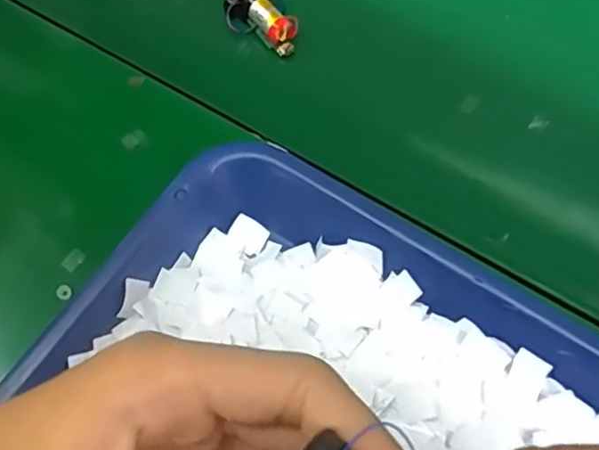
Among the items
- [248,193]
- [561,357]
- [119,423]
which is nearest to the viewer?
[119,423]

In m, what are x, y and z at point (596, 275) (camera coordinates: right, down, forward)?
(0.158, 0.027, 0.358)

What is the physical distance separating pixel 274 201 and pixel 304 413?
19.8cm

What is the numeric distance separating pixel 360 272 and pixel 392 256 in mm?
18

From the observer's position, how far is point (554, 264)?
366 mm

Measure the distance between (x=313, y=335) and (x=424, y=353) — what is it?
5.3 centimetres

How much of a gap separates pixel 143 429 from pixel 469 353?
0.664 feet

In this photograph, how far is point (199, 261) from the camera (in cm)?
32.7

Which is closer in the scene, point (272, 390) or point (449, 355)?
point (272, 390)

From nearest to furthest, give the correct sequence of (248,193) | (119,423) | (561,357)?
(119,423)
(561,357)
(248,193)

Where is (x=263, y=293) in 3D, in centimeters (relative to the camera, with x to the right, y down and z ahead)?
(-1.9, 3.4, 31.9)

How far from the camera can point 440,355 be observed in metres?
0.31

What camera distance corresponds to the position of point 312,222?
341 millimetres

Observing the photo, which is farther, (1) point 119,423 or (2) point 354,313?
(2) point 354,313

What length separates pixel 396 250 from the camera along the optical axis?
319mm

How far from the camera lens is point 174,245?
0.32 metres

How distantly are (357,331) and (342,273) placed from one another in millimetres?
30

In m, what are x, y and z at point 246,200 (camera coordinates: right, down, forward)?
(-0.028, -0.013, 0.341)

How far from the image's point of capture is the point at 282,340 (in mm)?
307

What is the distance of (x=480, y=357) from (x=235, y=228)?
0.448 ft

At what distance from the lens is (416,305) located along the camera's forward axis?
0.32 meters

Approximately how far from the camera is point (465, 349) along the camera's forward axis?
0.31 meters

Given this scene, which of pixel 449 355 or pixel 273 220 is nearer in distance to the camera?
pixel 449 355
